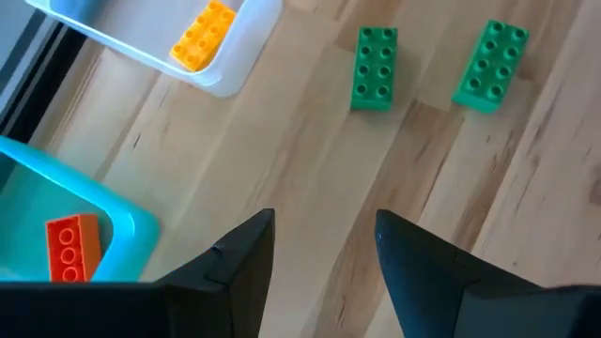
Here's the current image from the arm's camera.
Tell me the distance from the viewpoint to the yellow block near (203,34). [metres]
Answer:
0.262 metres.
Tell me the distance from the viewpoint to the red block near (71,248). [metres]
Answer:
0.250 metres.
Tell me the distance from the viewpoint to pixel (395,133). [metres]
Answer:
0.248 metres.
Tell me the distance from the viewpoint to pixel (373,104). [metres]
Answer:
0.241 metres.
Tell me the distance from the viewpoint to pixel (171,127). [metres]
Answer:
0.278 metres.
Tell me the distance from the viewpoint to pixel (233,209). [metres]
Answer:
0.259 metres.
